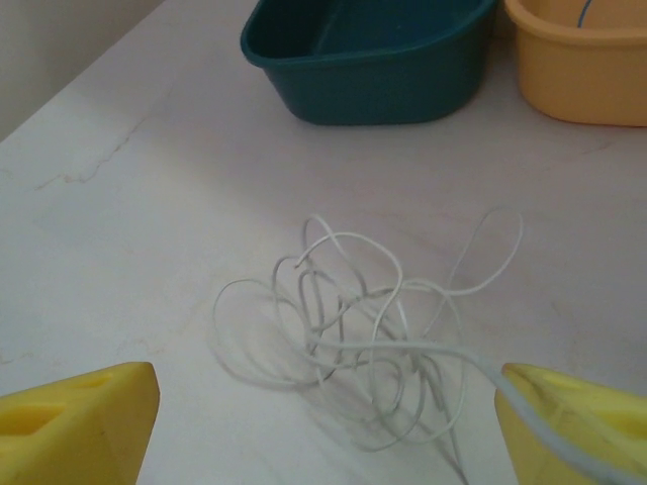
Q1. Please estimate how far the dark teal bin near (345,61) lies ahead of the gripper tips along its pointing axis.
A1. 17.0 cm.

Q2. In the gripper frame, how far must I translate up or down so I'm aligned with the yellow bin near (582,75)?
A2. Up 5.9 cm.

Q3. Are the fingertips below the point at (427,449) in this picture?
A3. No.

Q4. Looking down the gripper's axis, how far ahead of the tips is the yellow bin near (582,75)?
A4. 13.4 cm.

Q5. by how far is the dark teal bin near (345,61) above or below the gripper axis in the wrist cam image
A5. Up 6.4 cm.

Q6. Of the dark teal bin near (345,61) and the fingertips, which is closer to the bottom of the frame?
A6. The fingertips.

